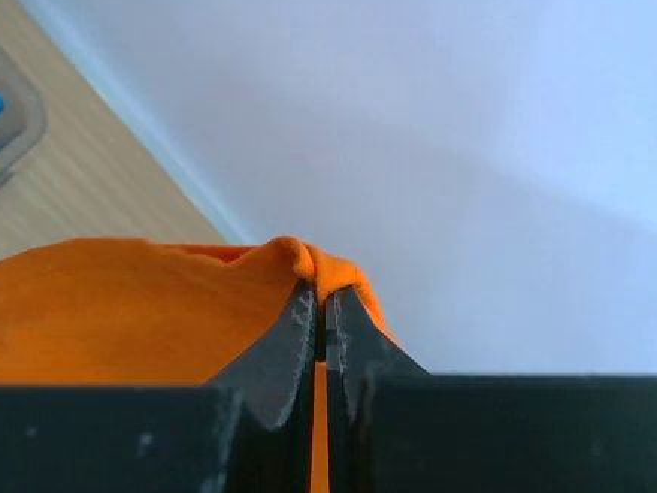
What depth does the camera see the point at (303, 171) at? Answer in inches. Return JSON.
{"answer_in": 31.3}
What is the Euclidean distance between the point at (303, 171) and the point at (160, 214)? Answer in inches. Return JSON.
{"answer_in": 7.8}
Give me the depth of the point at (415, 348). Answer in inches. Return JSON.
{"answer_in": 39.4}
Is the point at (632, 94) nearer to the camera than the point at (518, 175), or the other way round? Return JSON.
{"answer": "point at (632, 94)"}
